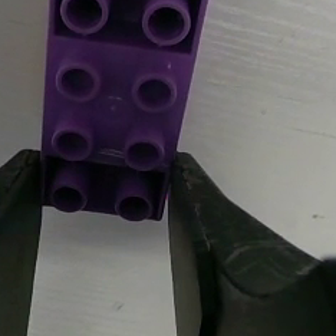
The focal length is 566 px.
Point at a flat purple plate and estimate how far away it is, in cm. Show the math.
Pixel: (124, 59)
Endpoints: (45, 82), (186, 103)
Apparent size = √((186 − 45)² + (103 − 82)²) = 143 px
Physical size ≈ 3.2 cm
Depth = focal length × physical size ÷ apparent size = 566 × 3.2 ÷ 143 = 12.7 cm
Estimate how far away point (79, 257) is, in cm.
18.2
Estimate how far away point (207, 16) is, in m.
0.135
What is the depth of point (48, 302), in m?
0.195
